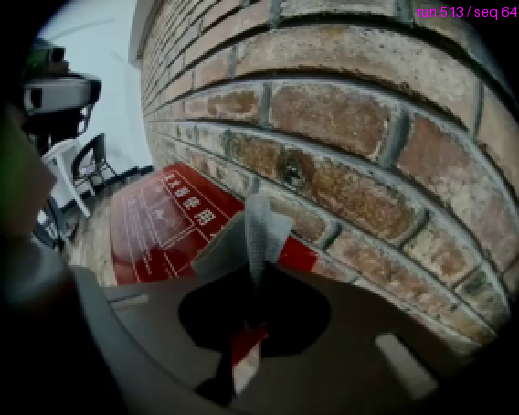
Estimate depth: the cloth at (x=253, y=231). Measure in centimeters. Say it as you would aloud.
ten centimetres
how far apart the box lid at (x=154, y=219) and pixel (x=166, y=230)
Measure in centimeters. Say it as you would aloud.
three centimetres
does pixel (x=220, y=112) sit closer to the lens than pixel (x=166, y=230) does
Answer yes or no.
no
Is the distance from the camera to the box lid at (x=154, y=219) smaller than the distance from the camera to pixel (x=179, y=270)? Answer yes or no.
no
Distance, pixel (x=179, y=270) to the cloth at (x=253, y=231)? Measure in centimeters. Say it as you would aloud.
eight centimetres
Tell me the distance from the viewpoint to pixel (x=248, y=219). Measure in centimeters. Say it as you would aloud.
ten centimetres
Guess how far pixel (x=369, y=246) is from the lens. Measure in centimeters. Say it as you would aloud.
ten centimetres
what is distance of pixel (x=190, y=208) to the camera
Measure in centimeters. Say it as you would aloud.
sixteen centimetres
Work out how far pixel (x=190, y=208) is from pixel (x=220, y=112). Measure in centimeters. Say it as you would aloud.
fifteen centimetres
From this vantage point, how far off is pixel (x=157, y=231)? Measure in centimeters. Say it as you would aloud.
thirteen centimetres
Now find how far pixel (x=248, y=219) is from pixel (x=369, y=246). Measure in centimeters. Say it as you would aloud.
thirteen centimetres
